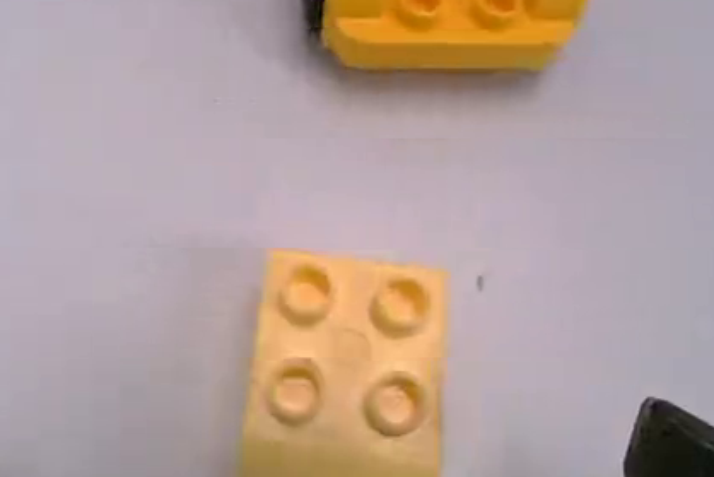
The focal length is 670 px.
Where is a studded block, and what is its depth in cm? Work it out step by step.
Pixel: (344, 404)
Edges: (247, 394), (442, 420)
Apparent size = √((442 - 247)² + (420 - 394)²) = 197 px
True size ≈ 3.2 cm
Distance from the camera = focal length × true size / apparent size = 670 × 3.2 / 197 = 10.9 cm
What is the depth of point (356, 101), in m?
0.156
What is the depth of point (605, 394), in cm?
13.2
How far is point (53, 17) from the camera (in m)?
0.161
